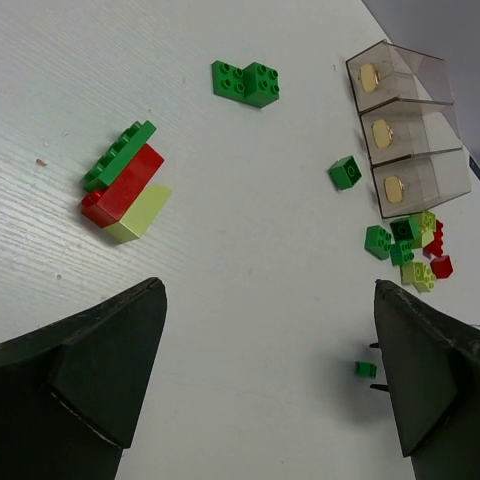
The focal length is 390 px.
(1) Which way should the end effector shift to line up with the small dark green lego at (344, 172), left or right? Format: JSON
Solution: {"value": "right"}
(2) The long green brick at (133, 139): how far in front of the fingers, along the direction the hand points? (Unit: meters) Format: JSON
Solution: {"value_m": 0.159}
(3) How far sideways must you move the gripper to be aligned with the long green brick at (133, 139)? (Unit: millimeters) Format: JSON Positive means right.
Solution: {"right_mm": -105}
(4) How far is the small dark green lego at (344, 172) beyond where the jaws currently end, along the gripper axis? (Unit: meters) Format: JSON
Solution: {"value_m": 0.298}
